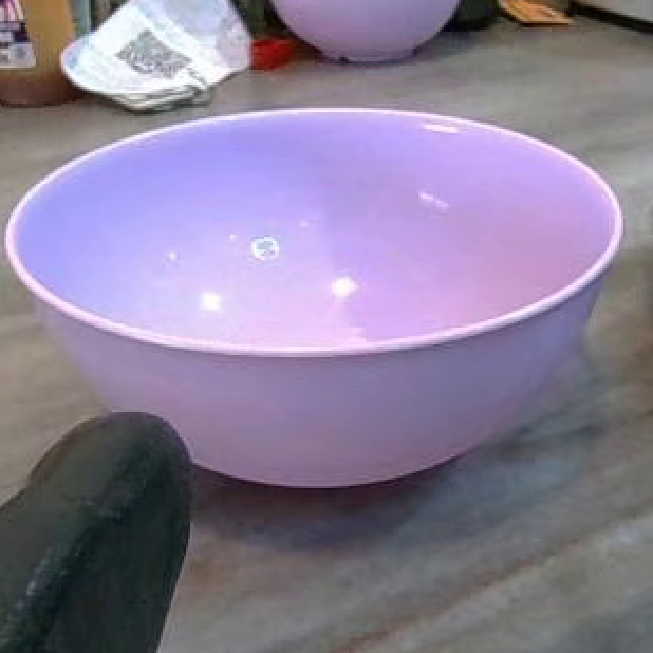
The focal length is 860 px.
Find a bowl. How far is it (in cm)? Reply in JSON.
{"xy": [341, 292], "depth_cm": 26.3}
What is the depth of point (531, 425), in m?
0.233
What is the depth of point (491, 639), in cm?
17.5
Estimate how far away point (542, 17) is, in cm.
65.1
